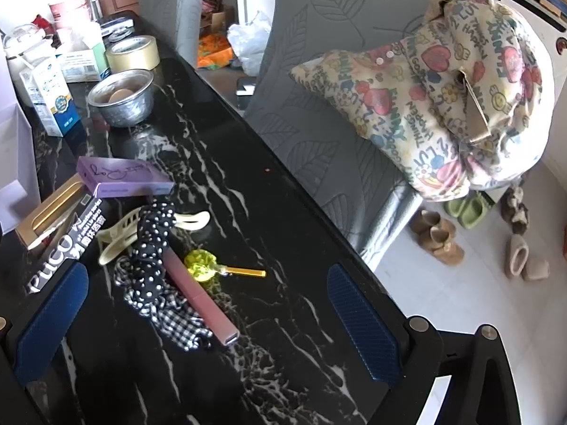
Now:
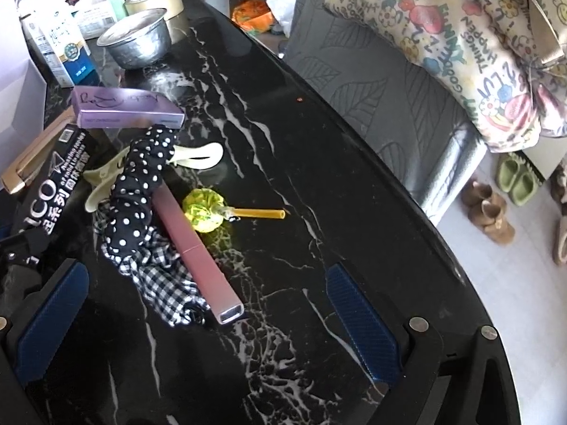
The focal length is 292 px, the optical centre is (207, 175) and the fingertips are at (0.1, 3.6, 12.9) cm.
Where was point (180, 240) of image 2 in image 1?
[188, 289]
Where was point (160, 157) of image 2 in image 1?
[166, 225]
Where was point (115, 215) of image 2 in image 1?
[142, 274]
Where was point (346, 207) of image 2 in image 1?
[303, 259]
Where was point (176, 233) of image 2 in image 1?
[184, 285]
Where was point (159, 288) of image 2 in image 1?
[176, 324]
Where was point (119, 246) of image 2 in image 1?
[145, 297]
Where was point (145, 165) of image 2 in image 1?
[157, 234]
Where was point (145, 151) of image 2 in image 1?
[155, 222]
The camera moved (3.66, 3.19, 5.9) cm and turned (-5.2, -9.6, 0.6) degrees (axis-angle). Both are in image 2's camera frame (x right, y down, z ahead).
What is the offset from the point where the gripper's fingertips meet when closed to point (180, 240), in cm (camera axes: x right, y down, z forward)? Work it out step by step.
Match in image 1: (188, 289)
Lens distortion: small
With the camera's turn undone = (188, 289) rotated by (5.2, 9.6, -0.6) degrees = (238, 260)
Parallax in x = 238 - 180 = 58 px
Pixels from centre = 238 - 207 = 31 px
Depth = (focal length * move right - pixels from centre * move ahead) / parallax = (292 * 3.66 - 31 * 5.9) / 58 = (1068.72 - 182.9) / 58 = 885.82 / 58 = 15.3 cm
Right of the camera = (x - centre x) * depth / focal length = (180 - 207) * 15.3 / 292 = -1.4 cm
Down from the camera = (y - centre y) * depth / focal length = (240 - 175) * 15.3 / 292 = 3.4 cm
Offset = (right, down, depth) - fingertips = (-1.4, 3.4, 15.3) - (0.1, 3.6, 12.9) = (-1.5, -0.2, 2.4) cm
Between the fingers? no
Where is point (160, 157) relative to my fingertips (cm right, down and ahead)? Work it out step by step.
Match in image 1: (166, 225)
Lens distortion: small
With the camera's turn undone = (166, 225) rotated by (5.2, 9.6, -0.6) degrees = (216, 198)
Parallax in x = 216 - 160 = 56 px
Pixels from centre = 216 - 207 = 9 px
Depth = (focal length * move right - pixels from centre * move ahead) / parallax = (292 * 3.66 - 9 * 5.9) / 56 = (1068.72 - 53.1) / 56 = 1015.62 / 56 = 18.1 cm
Right of the camera = (x - centre x) * depth / focal length = (160 - 207) * 18.1 / 292 = -2.9 cm
Down from the camera = (y - centre y) * depth / focal length = (157 - 175) * 18.1 / 292 = -1.1 cm
Offset = (right, down, depth) - fingertips = (-2.9, -1.1, 18.1) - (0.1, 3.6, 12.9) = (-3.0, -4.7, 5.2) cm
Between the fingers? no
